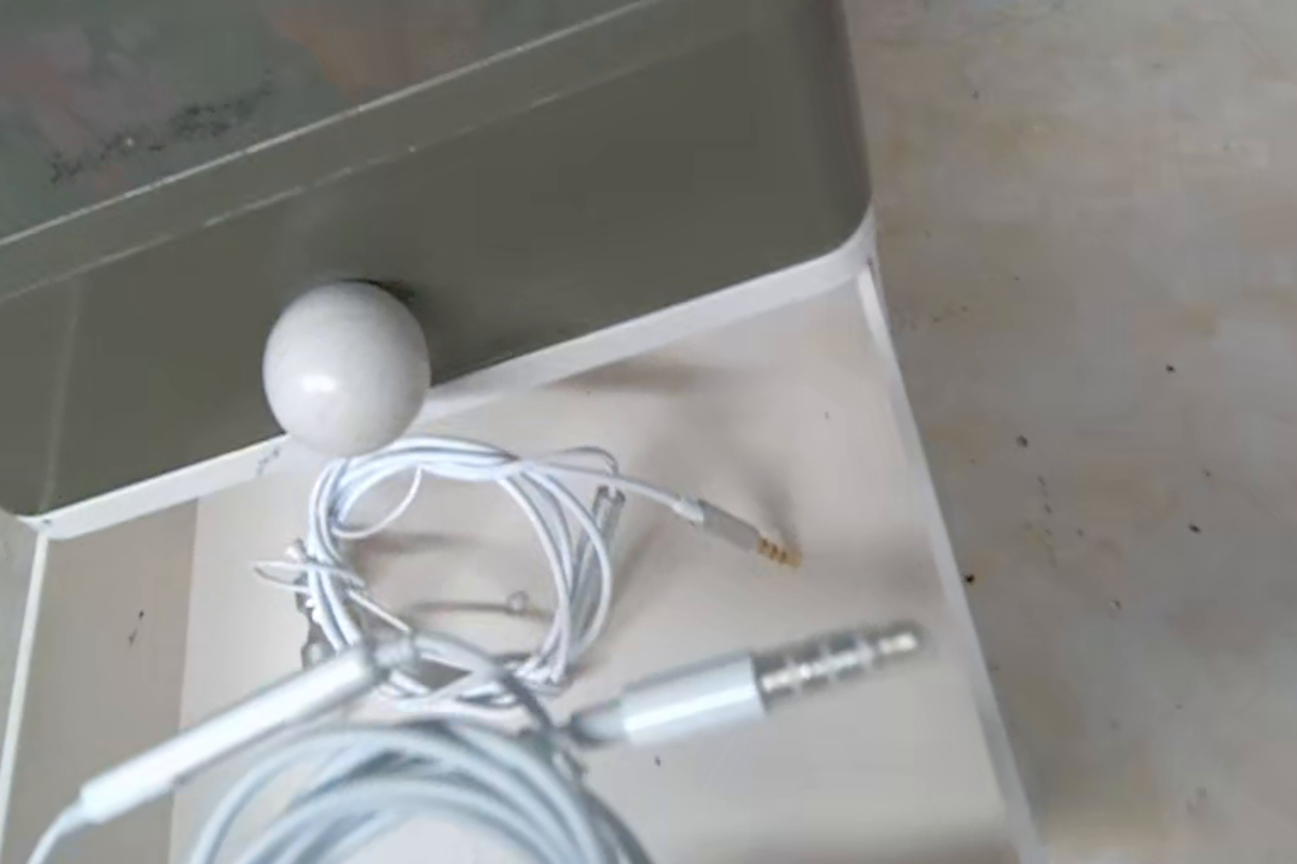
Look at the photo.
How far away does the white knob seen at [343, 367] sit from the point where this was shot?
The camera is 18.9 centimeters from the white knob seen at [343, 367].
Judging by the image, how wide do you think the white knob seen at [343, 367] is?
About 2.7 centimeters.
